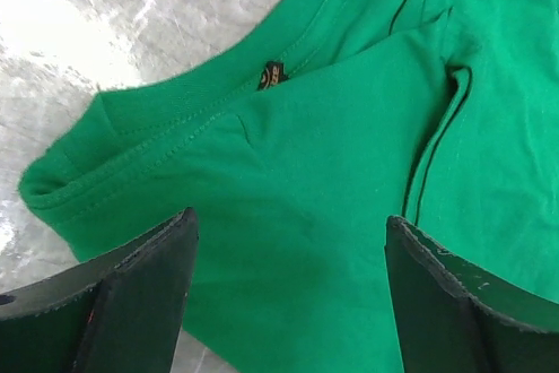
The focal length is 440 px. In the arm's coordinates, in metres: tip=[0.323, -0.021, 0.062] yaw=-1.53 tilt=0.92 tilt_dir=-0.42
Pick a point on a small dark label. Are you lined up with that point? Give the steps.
Small dark label: pixel (272, 75)
Where the gripper would land if lowered straight down: (238, 203)
Gap right in the image: about 0.014 m
Gap up in the image: about 0.054 m
Image right, in the arm's axes = (cos(yaw), sin(yaw)) = (cos(-1.53), sin(-1.53)) = (0.041, -0.999)
Image up, in the arm's axes = (-sin(yaw), cos(yaw)) = (0.999, 0.041)
Move = gap right * image right + gap up * image up = 0.014 * (0.041, -0.999) + 0.054 * (0.999, 0.041) = (0.055, -0.012) m
Goal = tip + move = (0.323, -0.021) + (0.055, -0.012) = (0.378, -0.033) m
Length of the move = sqrt(0.055^2 + (-0.012)^2) = 0.056 m
Lined up (within 0.02 m)? 0.056 >= 0.02, so no
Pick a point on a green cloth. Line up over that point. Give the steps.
Green cloth: pixel (471, 44)
Where the gripper would land if lowered straight down: (238, 203)
Gap right in the image: about 0.132 m
Gap up in the image: about 0.080 m
Image right, in the arm's axes = (cos(yaw), sin(yaw)) = (cos(-1.53), sin(-1.53)) = (0.041, -0.999)
Image up, in the arm's axes = (-sin(yaw), cos(yaw)) = (0.999, 0.041)
Move = gap right * image right + gap up * image up = 0.132 * (0.041, -0.999) + 0.080 * (0.999, 0.041) = (0.085, -0.129) m
Goal = tip + move = (0.323, -0.021) + (0.085, -0.129) = (0.408, -0.150) m
Length of the move = sqrt(0.085^2 + (-0.129)^2) = 0.154 m
Lined up already (within 0.02 m)? 0.154 >= 0.02, so no
